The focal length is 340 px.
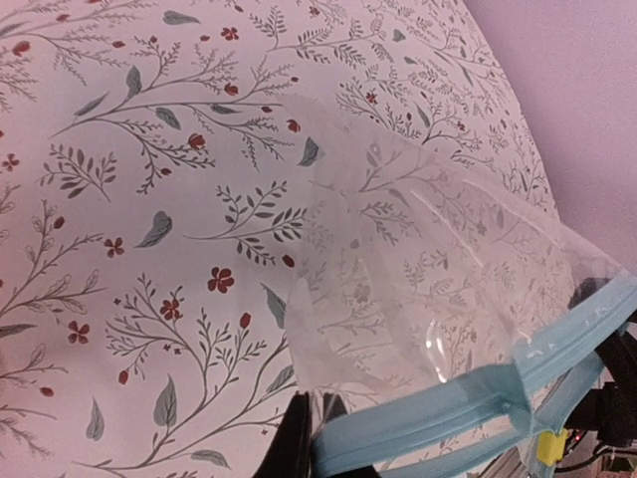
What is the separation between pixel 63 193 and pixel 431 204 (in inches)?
11.70

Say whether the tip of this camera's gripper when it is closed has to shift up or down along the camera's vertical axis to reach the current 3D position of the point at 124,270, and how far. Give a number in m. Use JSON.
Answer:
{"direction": "up", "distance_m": 0.031}

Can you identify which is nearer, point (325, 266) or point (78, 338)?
point (78, 338)

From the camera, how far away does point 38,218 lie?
15.4 cm

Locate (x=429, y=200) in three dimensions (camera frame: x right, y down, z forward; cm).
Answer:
(10.8, -3.2, 30.7)

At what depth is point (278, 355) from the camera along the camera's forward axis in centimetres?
20.8

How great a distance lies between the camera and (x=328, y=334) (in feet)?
0.75

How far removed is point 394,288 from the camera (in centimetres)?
26.4

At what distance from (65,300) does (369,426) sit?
0.18 m

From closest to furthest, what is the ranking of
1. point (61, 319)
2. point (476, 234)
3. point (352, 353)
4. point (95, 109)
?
point (61, 319) → point (95, 109) → point (352, 353) → point (476, 234)

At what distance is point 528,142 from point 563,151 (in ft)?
0.33

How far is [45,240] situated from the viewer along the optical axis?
15.5 cm

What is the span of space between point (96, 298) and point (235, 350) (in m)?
0.09

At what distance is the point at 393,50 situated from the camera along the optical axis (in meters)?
0.34

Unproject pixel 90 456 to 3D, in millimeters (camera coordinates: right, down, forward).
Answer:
(-130, 128, 137)

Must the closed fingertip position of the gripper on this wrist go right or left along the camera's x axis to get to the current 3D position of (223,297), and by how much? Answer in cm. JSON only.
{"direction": "left", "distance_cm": 5.7}

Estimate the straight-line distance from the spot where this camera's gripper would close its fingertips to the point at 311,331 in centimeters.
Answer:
12.9

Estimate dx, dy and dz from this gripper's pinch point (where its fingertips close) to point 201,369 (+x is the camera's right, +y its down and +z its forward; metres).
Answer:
(-0.068, 0.029, 0.090)

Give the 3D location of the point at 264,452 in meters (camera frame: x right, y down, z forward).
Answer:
(-0.033, 0.141, 0.187)

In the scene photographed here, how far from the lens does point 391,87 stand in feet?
1.05

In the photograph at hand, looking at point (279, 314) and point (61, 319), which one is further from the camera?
point (279, 314)

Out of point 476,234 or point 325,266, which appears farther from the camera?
point 476,234

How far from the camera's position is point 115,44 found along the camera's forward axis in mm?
196

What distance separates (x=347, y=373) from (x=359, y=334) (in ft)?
0.10

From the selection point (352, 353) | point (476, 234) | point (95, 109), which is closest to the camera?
point (95, 109)

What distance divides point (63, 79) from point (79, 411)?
0.21 meters

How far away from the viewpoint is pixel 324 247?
242 millimetres
